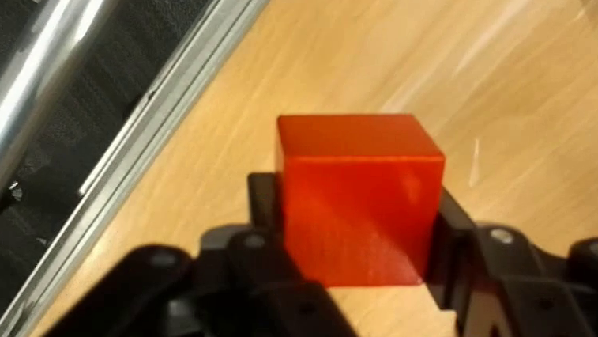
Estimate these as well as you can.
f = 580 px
The range from the camera to the red block is 14.1 cm.
The width across the red block works out to 3.9 cm.
